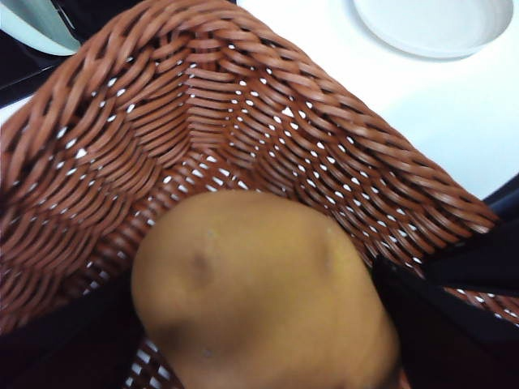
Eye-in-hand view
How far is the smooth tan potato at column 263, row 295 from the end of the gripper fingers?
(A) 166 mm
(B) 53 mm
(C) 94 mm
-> (B)
